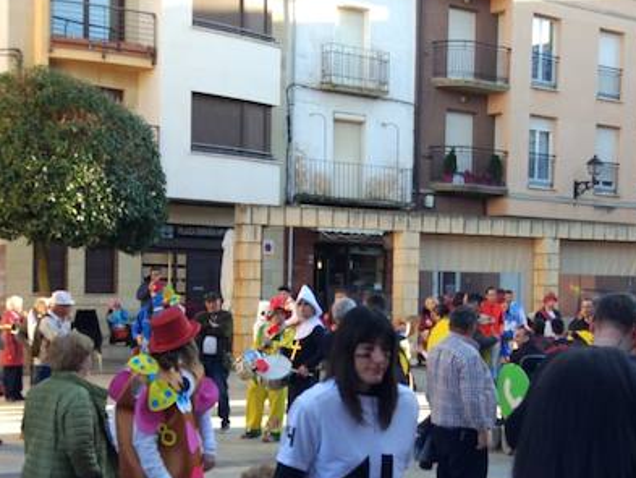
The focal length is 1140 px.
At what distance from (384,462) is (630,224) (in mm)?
33324

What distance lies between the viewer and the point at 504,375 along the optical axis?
35.2 feet

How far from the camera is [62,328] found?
1406cm

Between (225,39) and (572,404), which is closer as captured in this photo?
(572,404)

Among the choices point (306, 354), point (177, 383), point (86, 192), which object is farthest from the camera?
point (86, 192)

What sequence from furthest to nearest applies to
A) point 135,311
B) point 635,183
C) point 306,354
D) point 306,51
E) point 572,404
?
1. point 635,183
2. point 306,51
3. point 135,311
4. point 306,354
5. point 572,404

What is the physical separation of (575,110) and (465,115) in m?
3.86

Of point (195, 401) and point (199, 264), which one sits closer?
point (195, 401)

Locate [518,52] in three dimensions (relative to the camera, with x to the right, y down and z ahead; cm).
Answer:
(596, -548, 3425)

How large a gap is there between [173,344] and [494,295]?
13858 mm

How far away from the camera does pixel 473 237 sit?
3177 centimetres

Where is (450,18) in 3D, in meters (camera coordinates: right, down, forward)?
(3.87, -6.36, 33.75)

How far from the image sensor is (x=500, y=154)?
1344 inches

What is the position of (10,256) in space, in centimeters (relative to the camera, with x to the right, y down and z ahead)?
(-688, 42, 2599)

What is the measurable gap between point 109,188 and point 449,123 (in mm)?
14420

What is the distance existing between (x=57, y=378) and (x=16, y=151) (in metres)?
16.1

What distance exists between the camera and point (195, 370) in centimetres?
586

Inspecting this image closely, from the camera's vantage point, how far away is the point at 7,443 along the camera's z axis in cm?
1337

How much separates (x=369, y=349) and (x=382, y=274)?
27.8 metres

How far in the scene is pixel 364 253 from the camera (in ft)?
104

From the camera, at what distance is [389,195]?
1261 inches

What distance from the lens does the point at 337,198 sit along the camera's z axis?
3105 cm
